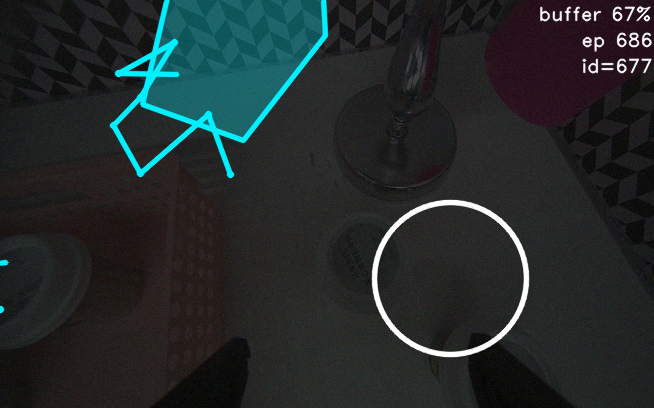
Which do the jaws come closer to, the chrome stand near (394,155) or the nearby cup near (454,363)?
nearby cup
